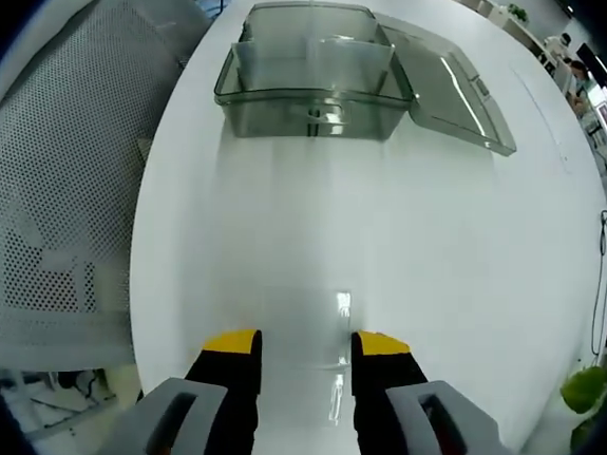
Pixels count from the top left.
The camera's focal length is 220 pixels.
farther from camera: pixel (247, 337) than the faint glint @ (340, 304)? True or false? false
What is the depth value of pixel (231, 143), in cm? 14.5 cm
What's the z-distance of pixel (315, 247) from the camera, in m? 0.129 m
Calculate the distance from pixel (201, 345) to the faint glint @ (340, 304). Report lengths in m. 0.090 m
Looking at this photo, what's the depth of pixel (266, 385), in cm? 10.9 cm
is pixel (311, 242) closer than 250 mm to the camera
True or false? true
